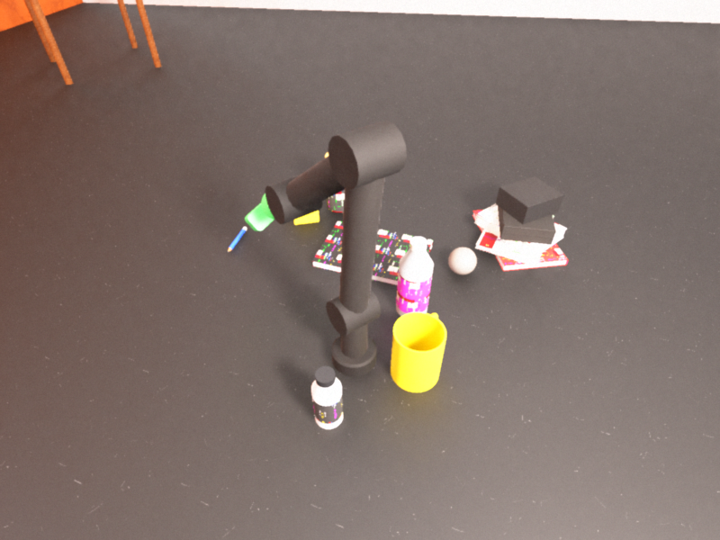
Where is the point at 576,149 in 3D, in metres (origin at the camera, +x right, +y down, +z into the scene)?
(0.703, -0.390, 1.435)

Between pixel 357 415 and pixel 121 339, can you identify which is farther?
pixel 121 339

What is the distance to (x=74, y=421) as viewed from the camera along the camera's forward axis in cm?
72.7

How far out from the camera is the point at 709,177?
130.2 cm

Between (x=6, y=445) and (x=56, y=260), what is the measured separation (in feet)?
1.555

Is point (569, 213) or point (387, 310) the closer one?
point (387, 310)

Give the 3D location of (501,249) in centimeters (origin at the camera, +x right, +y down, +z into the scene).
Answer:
(32.6, -4.7, 101.6)

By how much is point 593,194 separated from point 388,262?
0.662m

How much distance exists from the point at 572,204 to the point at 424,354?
758 millimetres

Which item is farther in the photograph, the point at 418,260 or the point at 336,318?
the point at 418,260

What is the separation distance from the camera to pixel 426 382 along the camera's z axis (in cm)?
75.2

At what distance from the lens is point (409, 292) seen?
842mm

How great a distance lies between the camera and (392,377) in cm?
78.5

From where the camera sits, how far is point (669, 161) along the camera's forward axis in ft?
4.513

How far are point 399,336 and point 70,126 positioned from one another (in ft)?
4.934

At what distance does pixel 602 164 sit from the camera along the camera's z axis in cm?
136.4

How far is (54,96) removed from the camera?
1.793 m
